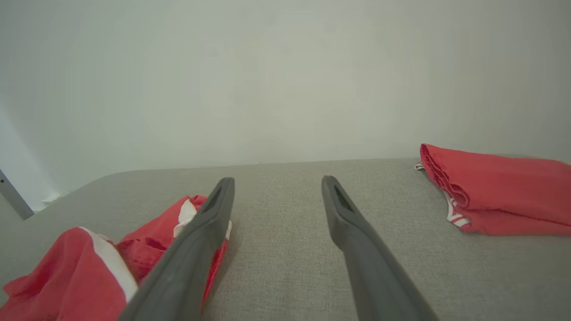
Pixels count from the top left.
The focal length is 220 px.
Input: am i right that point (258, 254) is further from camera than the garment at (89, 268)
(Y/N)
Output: Y
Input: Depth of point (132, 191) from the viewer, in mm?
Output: 444 millimeters
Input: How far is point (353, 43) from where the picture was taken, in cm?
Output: 47.7 centimeters
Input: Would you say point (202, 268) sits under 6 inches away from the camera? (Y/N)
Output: Y
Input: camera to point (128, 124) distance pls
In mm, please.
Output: 702 millimeters
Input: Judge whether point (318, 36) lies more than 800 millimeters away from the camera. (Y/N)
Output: N
